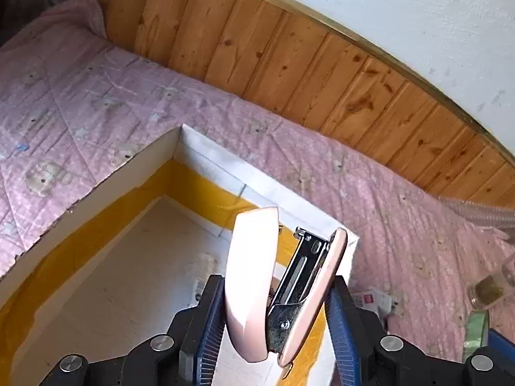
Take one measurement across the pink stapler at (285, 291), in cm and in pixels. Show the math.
Physical size ≈ 3.6 cm
Edges: (225, 272), (322, 303)
Apparent size = √((322 − 225)² + (303 − 272)²) = 102 px
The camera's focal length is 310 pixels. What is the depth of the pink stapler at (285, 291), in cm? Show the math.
Distance from the camera = focal length × physical size ÷ apparent size = 310 × 3.6 ÷ 102 = 10.9 cm
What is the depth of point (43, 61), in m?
0.41
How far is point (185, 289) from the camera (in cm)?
31.9
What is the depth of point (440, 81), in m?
0.55
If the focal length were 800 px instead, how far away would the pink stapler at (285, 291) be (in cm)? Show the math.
Distance from the camera = focal length × physical size ÷ apparent size = 800 × 3.6 ÷ 102 = 28.2 cm
